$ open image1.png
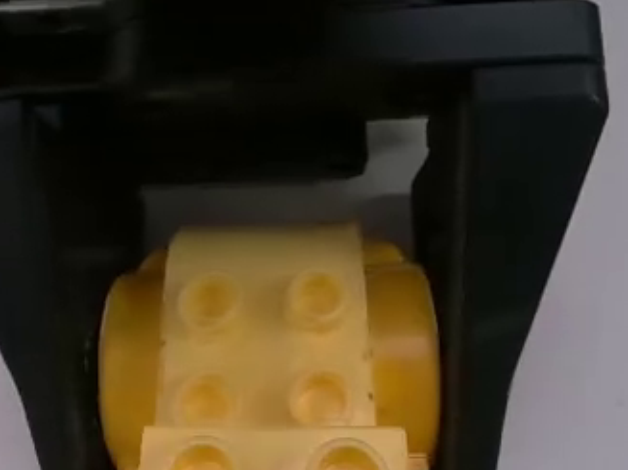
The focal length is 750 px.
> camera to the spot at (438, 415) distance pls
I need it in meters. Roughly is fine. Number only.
0.12
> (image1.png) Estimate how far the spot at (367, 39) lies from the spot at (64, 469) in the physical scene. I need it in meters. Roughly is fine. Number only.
0.08
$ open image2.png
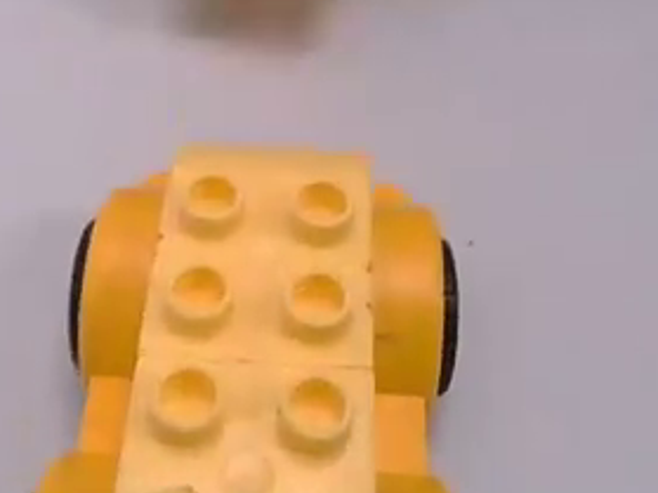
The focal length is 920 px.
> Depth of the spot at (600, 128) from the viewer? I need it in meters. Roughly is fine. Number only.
0.21
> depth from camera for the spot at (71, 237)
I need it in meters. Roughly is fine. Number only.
0.18
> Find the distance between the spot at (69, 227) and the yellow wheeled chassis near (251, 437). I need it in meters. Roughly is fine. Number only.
0.08
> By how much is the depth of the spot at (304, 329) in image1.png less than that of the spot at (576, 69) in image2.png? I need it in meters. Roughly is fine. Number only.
0.11
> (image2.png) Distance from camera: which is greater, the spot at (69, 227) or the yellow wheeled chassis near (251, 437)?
spot at (69, 227)
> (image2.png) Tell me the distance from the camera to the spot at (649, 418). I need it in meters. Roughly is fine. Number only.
0.17
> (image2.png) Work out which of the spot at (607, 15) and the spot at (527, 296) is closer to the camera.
spot at (527, 296)
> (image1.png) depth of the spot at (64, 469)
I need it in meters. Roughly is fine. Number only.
0.12
